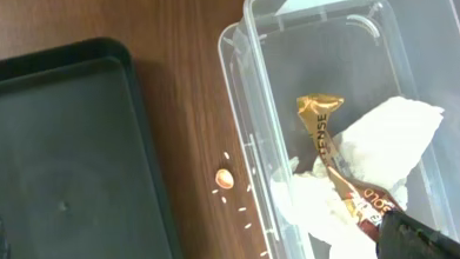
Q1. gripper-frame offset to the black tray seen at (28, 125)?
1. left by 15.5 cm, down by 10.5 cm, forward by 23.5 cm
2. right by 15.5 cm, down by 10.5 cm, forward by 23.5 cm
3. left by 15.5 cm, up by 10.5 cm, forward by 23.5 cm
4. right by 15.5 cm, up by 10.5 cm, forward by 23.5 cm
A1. 1

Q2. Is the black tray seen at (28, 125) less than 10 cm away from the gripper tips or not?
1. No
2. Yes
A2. 1

